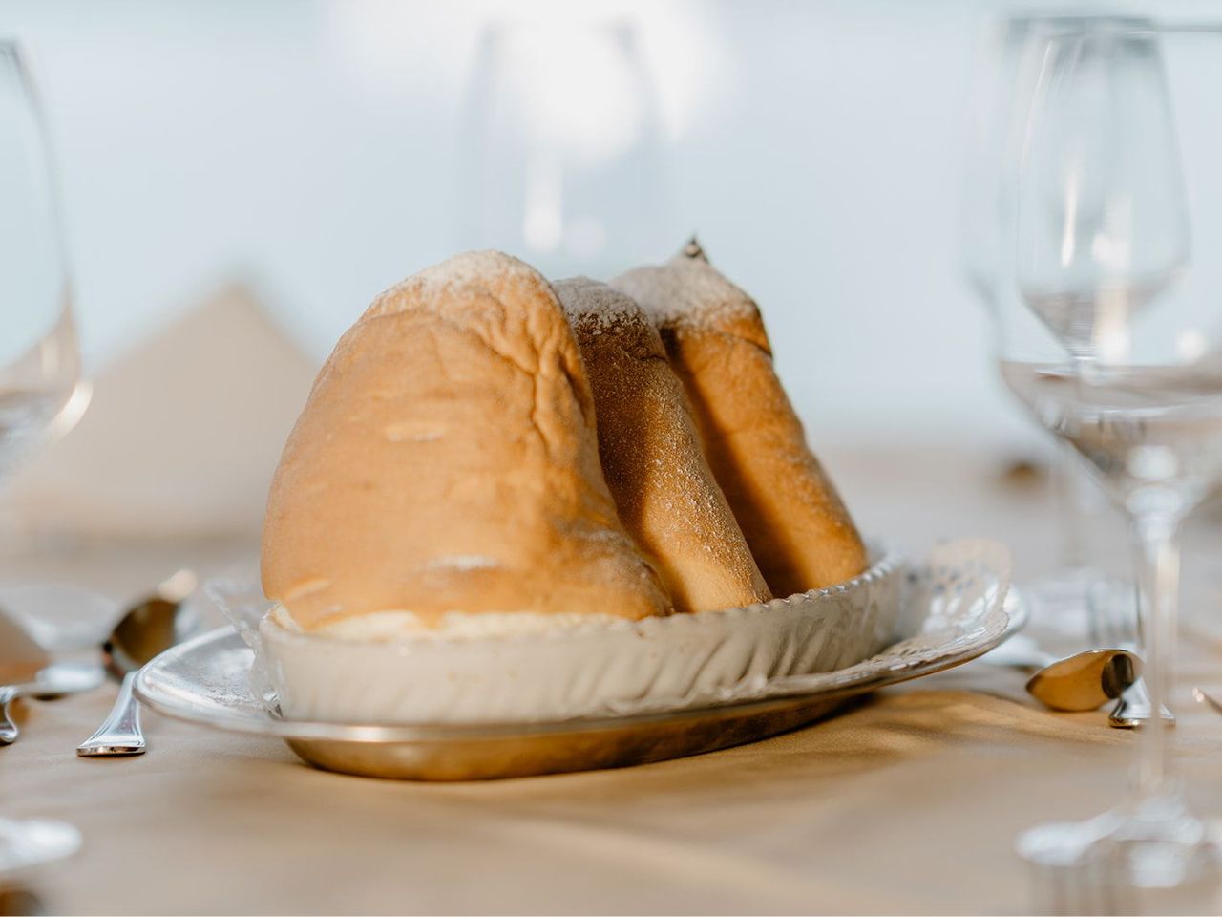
Along the viewing direction, how far away is the silver fork located at column 1122, row 637 in cm? Just the number.
Answer:
110
Along the viewing direction, how far away is the wine glass bowl located at column 1100, row 187 in cm? Just the number.
Answer:
78
Along the viewing direction, how far away is the silver serving tray located at column 557, row 742 in cm? Just the number.
Answer:
82
Along the viewing direction, how far away is the surface at column 1103, row 48 in cm? Just the number.
Answer:
79
Along the viewing direction, how far away is the surface at column 598, row 657 in cm? Just the number.
Answer:
81
